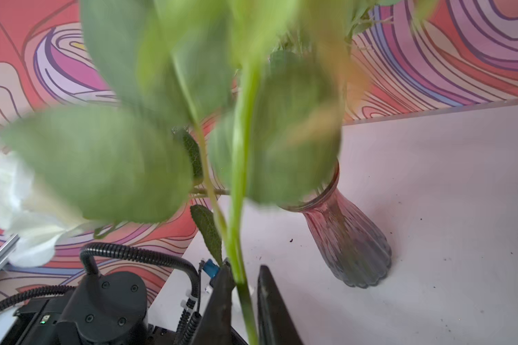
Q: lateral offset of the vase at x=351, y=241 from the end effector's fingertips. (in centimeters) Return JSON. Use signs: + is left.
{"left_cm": -15.9}

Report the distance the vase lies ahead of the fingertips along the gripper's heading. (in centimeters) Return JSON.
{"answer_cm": 17.1}

